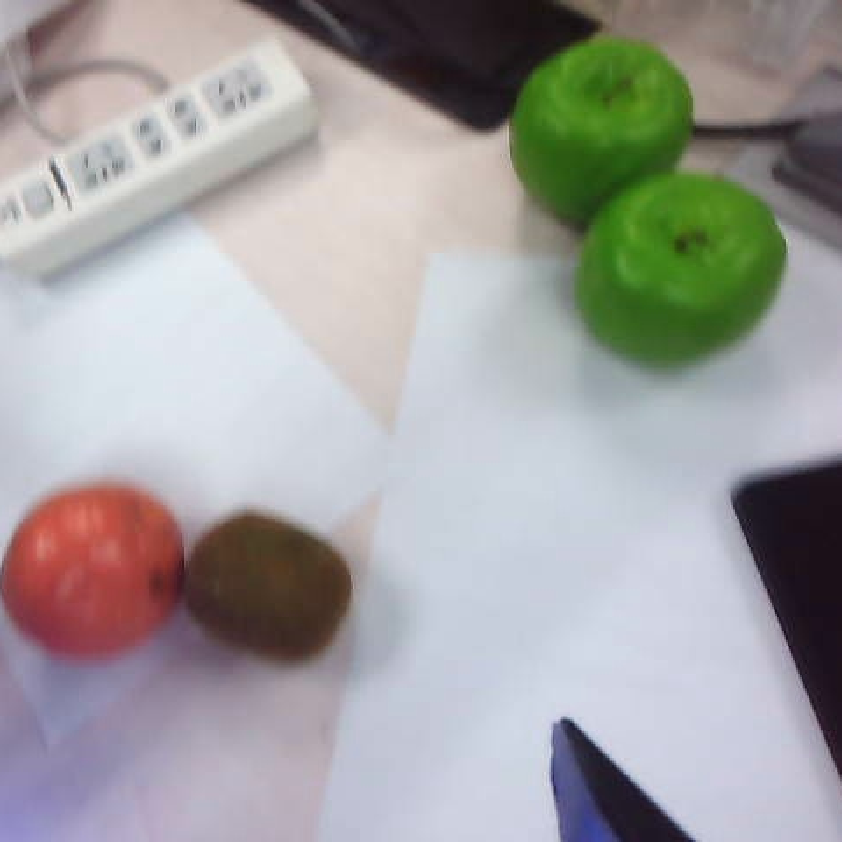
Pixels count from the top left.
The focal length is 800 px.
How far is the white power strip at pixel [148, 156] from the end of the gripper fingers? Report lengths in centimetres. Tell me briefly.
The white power strip at pixel [148, 156] is 40.2cm away.

